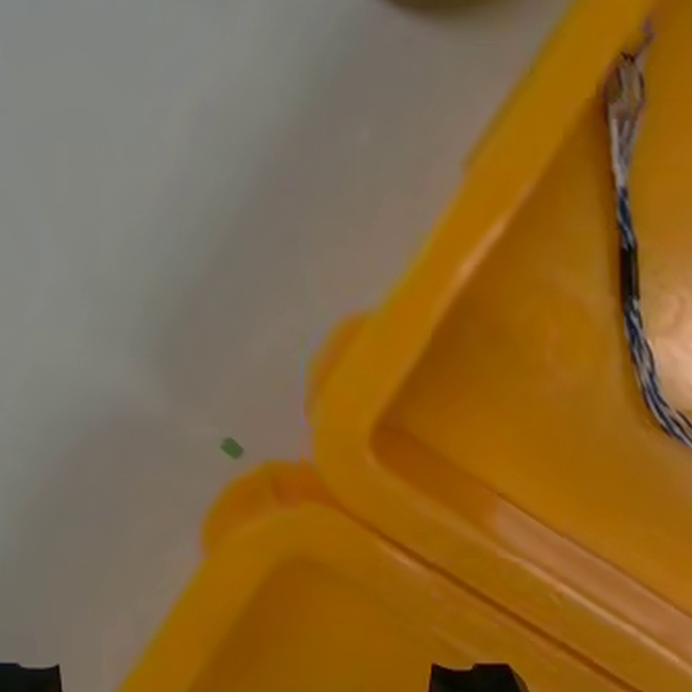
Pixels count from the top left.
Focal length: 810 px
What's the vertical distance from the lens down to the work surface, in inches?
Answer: 10.6
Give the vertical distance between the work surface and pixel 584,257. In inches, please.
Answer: 0.0
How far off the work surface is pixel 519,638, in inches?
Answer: 2.5
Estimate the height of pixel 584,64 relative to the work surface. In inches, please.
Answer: 2.6
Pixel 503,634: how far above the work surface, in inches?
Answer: 2.5
